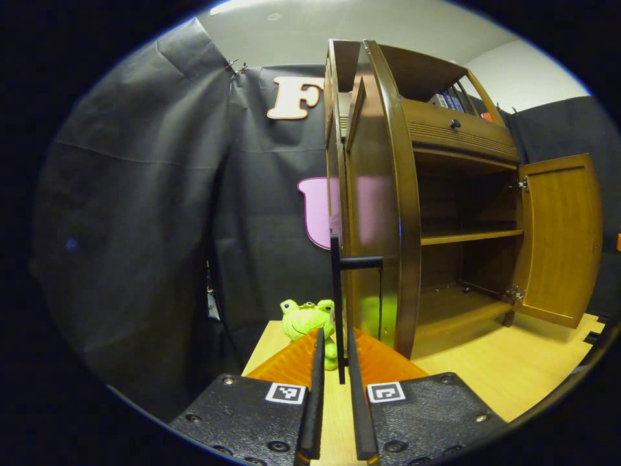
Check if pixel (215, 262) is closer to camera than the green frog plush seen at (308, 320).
No.
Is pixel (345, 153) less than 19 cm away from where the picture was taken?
No.
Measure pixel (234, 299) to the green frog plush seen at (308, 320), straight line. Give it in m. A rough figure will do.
0.32 m.
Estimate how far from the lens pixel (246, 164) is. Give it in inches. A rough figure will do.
28 in.
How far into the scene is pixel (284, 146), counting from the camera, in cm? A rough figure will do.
73 cm.
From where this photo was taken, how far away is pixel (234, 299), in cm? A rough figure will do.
64 cm.
